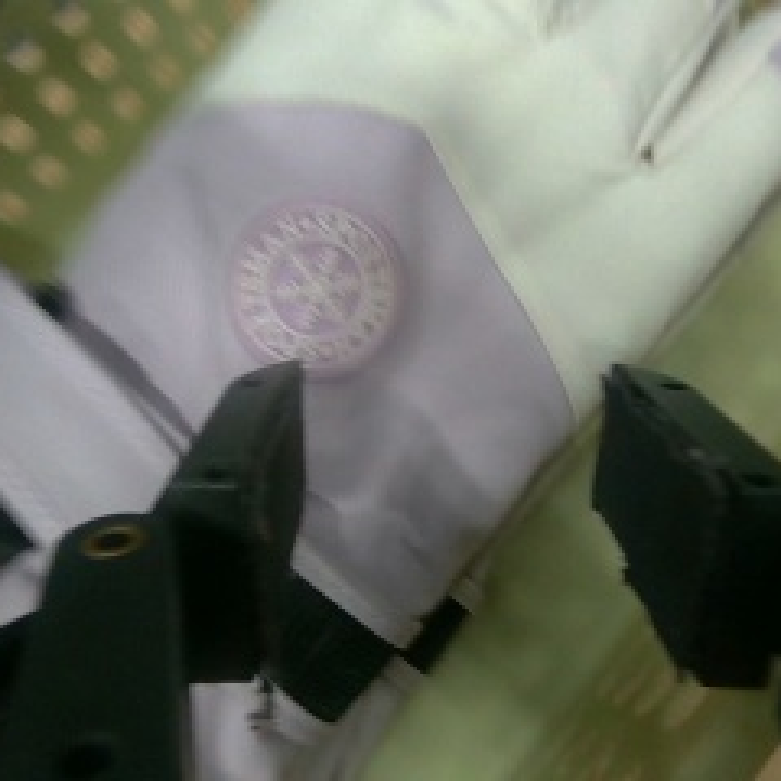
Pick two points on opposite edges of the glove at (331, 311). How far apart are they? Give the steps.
Real span ≈ 7.5 cm
Edge pixels: (133, 165), (540, 464)
Span in the image = √((540 − 133)² + (464 − 165)²) = 505 px
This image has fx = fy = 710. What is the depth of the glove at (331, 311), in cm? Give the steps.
Depth = focal length × real span / span in the image = 710 × 7.5 / 505 = 10.5 cm
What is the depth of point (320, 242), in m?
0.10
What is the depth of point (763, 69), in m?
0.11
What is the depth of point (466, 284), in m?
0.10
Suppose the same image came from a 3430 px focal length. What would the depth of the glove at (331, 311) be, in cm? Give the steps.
Depth = focal length × real span / span in the image = 3430 × 7.5 / 505 = 50.9 cm
